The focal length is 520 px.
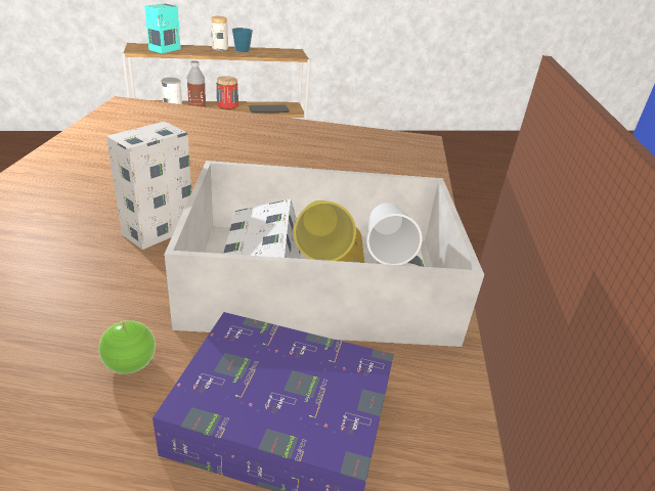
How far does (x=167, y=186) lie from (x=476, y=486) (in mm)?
584

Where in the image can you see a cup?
(392, 235)

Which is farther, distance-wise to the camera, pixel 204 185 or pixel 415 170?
pixel 415 170

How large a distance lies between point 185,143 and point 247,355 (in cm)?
37.6

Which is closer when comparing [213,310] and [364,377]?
[364,377]

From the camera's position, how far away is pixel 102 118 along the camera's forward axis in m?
1.241

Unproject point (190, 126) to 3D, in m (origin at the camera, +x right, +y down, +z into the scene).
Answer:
(-0.327, -0.286, 1.246)

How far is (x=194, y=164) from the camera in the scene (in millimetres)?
1078

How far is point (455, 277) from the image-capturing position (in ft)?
2.058

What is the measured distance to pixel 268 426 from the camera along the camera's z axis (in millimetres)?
492

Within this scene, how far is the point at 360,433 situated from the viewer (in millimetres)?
494

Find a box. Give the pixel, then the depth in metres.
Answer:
[150, 180], 0.768 metres

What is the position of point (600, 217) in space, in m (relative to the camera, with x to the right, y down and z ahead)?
(0.430, -0.044, 0.820)

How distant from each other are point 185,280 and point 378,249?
26.3 cm

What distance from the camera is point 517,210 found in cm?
124.8

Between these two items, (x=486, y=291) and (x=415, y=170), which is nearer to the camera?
(x=415, y=170)

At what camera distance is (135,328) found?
0.590 metres

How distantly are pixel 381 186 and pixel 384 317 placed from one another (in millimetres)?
258

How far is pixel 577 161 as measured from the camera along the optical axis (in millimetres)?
935
